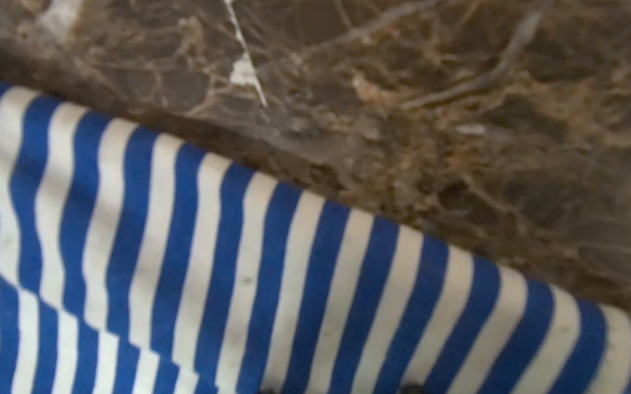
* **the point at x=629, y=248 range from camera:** 8 centimeters
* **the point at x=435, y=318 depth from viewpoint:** 8 centimeters
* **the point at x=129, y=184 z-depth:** 9 centimeters
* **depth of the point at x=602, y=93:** 7 centimeters
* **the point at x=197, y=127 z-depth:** 8 centimeters
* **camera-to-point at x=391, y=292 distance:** 8 centimeters
